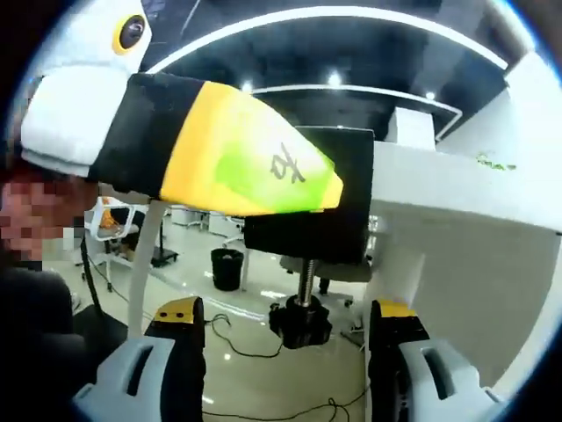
Who is nearer to the camera, pixel [300, 351] or pixel [169, 287]?
pixel [300, 351]

Please report the distance between the lens and pixel [216, 282]. (Unit: inches) Number only.
51

What distance separates pixel [414, 99] from the camera in inches? Number only.
85

